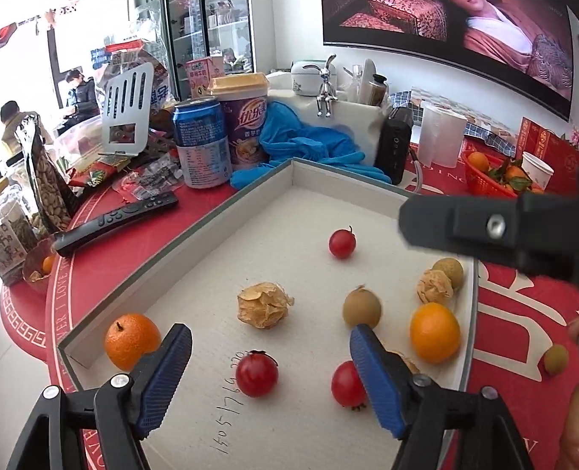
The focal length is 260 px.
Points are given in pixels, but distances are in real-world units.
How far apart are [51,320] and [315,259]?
243 millimetres

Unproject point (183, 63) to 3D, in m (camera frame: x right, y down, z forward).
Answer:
(-0.940, -1.644, 1.911)

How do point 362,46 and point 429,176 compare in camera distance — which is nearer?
point 429,176

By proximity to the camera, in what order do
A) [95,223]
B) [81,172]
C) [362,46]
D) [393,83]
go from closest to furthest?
[95,223] → [81,172] → [362,46] → [393,83]

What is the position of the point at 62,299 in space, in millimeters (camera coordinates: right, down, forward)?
(-212, 55, 169)

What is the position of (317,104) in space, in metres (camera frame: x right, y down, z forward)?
(0.036, -0.163, 0.295)

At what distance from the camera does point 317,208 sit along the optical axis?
0.262m

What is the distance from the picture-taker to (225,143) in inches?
11.33

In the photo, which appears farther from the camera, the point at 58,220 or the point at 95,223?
the point at 58,220

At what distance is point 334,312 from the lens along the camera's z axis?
0.165m

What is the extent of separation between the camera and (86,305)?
0.549 feet

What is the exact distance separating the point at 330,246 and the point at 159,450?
0.590 feet

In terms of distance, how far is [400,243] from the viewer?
222 mm

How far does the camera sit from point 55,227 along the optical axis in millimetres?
308

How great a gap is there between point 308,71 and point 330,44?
163.9cm

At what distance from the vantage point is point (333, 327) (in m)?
0.155

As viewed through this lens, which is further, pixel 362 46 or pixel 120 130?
pixel 362 46

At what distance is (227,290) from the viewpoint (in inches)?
7.04

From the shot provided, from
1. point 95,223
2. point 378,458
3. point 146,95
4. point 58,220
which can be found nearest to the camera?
point 378,458

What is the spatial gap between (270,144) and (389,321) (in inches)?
9.43

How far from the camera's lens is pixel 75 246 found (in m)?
0.215

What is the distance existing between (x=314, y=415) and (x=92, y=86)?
3175mm

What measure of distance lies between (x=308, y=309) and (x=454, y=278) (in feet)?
0.372
